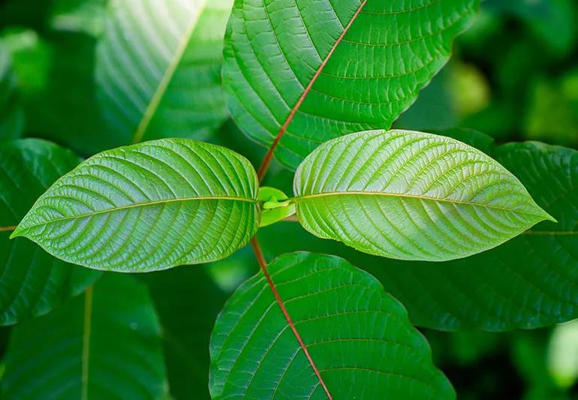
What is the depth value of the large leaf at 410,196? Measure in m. 0.334m
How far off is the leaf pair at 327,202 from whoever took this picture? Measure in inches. 13.6in
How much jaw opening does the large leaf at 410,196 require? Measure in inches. 1.9in
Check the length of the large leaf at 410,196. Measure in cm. 9.6cm
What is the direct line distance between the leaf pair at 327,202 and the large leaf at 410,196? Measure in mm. 33mm
